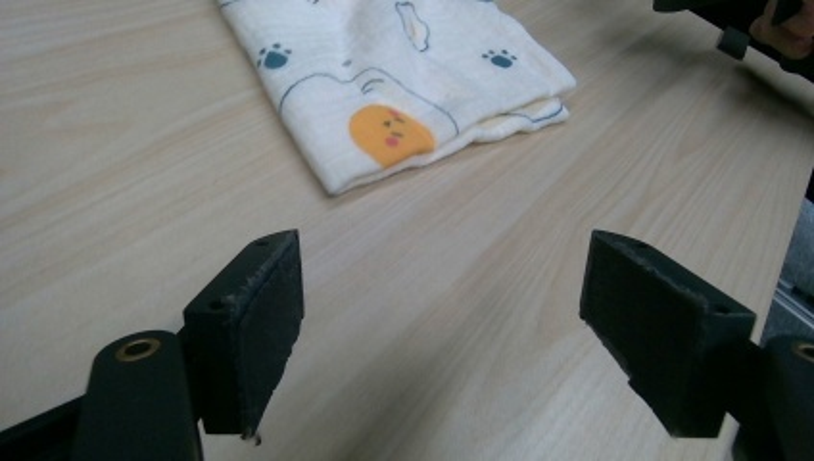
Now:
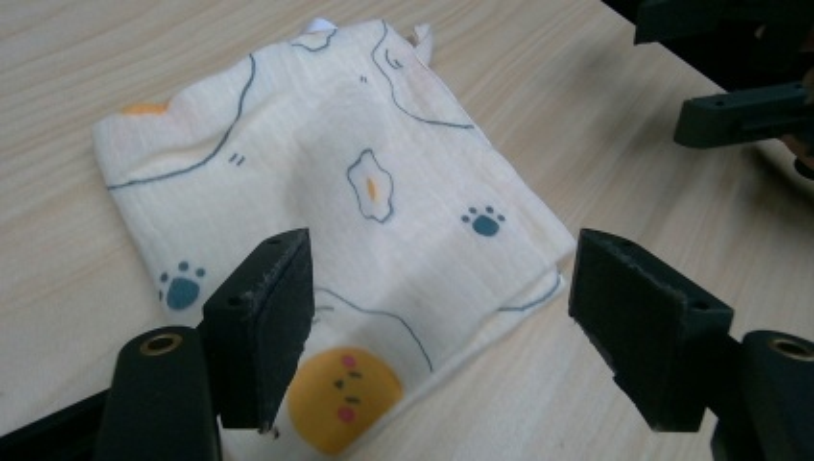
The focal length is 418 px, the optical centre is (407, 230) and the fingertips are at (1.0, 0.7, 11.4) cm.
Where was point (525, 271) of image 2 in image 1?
[532, 88]
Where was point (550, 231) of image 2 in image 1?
[553, 69]
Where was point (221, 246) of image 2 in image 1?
[303, 41]
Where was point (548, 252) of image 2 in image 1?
[551, 81]
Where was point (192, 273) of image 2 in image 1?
[282, 50]
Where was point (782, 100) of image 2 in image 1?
out of view
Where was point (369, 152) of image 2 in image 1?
[410, 6]
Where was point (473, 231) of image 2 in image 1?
[491, 63]
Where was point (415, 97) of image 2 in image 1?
out of view
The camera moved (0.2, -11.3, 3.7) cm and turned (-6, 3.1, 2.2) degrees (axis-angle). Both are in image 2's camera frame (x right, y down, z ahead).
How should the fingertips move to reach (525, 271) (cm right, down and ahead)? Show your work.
Match in image 1: (532, 88)
Lens distortion: small
With the camera's turn undone = (532, 88) rotated by (6, -3.1, -2.2) degrees = (506, 35)
Shift in y = 35 − 271 = -236 px
Pixels from centre = 35 − 230 = -195 px
Depth = (focal length × move down − pixels from centre × move ahead) / shift = (418 × (-11.3) − (-195) × 3.7) / (-236) = (-4723.4 − (-721.5)) / (-236) = -4001.9 / (-236) = 17.0 cm
Right of the camera = (x − centre x) × depth / focal length = (525 − 407) × 17.0 / 418 = 4.8 cm
Down from the camera = (y − centre y) × depth / focal length = (271 − 230) × 17.0 / 418 = 1.7 cm
Offset = (right, down, depth) − fingertips = (4.8, 1.7, 17.0) − (1.0, 0.7, 11.4) = (3.8, 1.0, 5.6) cm
Would closing now pinch that exact spot? no
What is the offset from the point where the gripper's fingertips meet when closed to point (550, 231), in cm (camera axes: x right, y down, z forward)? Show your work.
Match in image 1: (553, 69)
Lens distortion: small
With the camera's turn undone = (553, 69) rotated by (6, -3.1, -2.2) degrees = (527, 14)
Shift in y = 14 − 231 = -217 px
Pixels from centre = 14 − 230 = -216 px
Depth = (focal length × move down − pixels from centre × move ahead) / shift = (418 × (-11.3) − (-216) × 3.7) / (-217) = (-4723.4 − (-799.2)) / (-217) = -3924.2 / (-217) = 18.1 cm
Right of the camera = (x − centre x) × depth / focal length = (550 − 407) × 18.1 / 418 = 6.2 cm
Down from the camera = (y − centre y) × depth / focal length = (231 − 230) × 18.1 / 418 = 0.0 cm
Offset = (right, down, depth) − fingertips = (6.2, 0.0, 18.1) − (1.0, 0.7, 11.4) = (5.2, -0.7, 6.7) cm
Would closing now pinch that exact spot? no
